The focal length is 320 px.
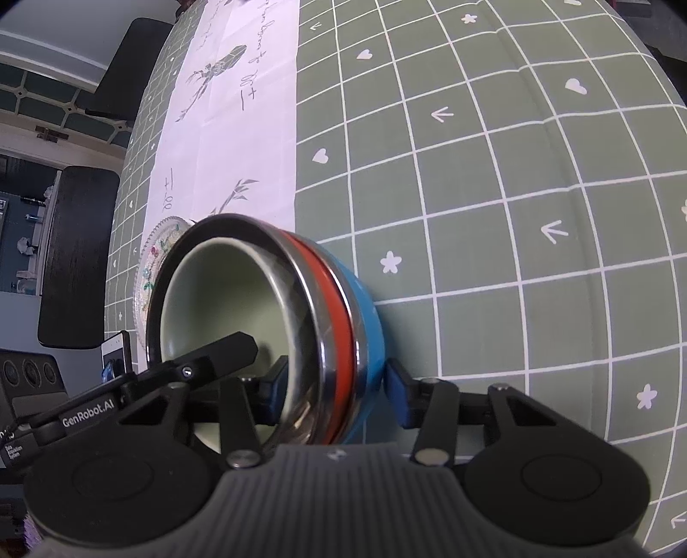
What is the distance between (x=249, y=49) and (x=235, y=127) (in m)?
0.15

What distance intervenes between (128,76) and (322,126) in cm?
78.5

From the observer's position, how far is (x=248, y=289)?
6.27 inches

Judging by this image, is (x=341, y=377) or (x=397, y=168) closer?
(x=341, y=377)

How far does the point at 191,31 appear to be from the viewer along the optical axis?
1.666 ft

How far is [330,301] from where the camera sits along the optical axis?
111mm

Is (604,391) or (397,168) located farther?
(397,168)

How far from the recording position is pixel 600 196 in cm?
13.1

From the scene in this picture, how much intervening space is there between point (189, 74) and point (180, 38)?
282 millimetres

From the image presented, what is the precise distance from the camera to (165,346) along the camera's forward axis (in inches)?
6.13

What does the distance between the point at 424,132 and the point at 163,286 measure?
7.42 inches

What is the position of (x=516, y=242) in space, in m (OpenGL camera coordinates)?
(0.099, 0.026, -0.158)

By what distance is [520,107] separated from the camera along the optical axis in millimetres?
158

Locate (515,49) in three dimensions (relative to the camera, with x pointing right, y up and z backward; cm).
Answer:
(12.8, 17.4, -15.8)

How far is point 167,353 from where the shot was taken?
6.32 inches

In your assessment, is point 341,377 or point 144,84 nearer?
point 341,377

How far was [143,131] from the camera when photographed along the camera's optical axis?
50.3 centimetres
